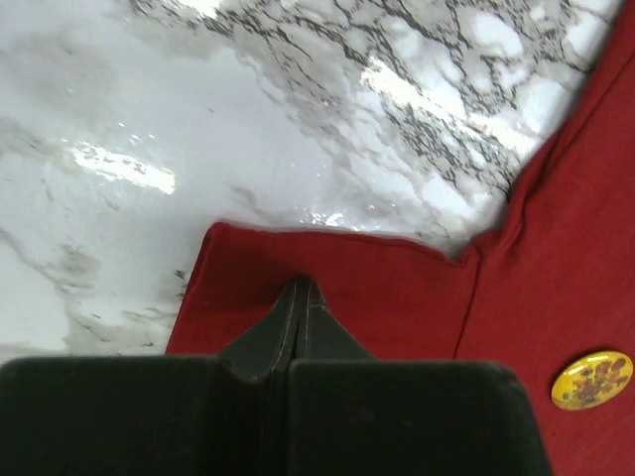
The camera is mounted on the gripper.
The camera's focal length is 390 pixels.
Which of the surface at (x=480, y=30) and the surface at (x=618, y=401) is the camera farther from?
The surface at (x=618, y=401).
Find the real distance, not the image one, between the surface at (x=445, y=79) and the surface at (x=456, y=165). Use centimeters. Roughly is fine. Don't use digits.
Three centimetres.
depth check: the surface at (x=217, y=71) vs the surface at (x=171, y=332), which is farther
The surface at (x=171, y=332).
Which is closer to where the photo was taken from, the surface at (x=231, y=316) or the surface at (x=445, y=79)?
The surface at (x=445, y=79).
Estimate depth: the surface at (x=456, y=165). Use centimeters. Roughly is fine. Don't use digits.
Fourteen centimetres.
